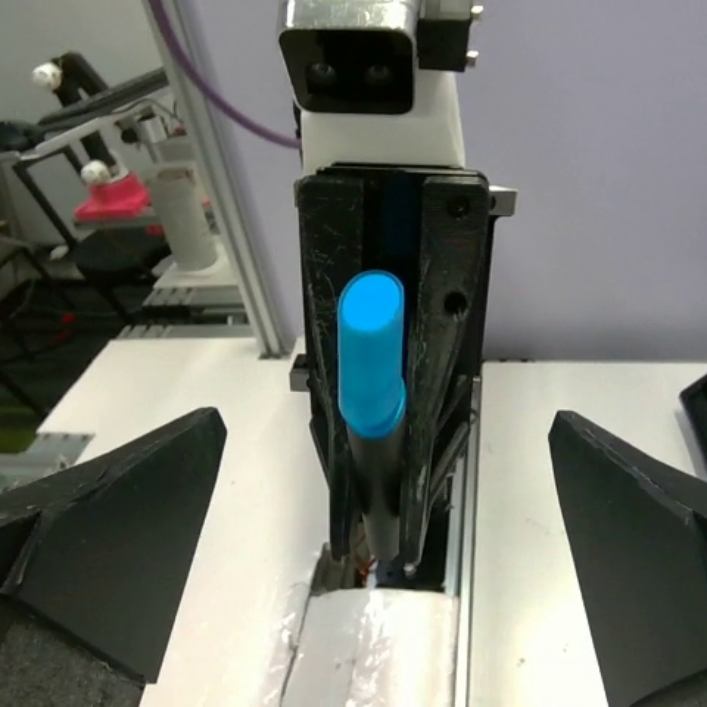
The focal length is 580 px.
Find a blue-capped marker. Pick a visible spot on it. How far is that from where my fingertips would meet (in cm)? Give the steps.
Where the fingertips would meet: pixel (383, 423), depth ≈ 14.9 cm
Blue-capped marker: pixel (371, 391), depth ≈ 14.1 cm
Ahead = object depth - fingertip depth = 14.1 - 14.9 = -0.8 cm
Right of the fingertips ≈ -0.2 cm
Down from the fingertips ≈ -0.9 cm
Total distance = √(ahead² + right² + down²) = √((-0.8)² + (-0.2)² + (-0.9)²) = 1.2 cm
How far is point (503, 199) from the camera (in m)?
0.207
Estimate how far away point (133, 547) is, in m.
0.103
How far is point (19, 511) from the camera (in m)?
0.079
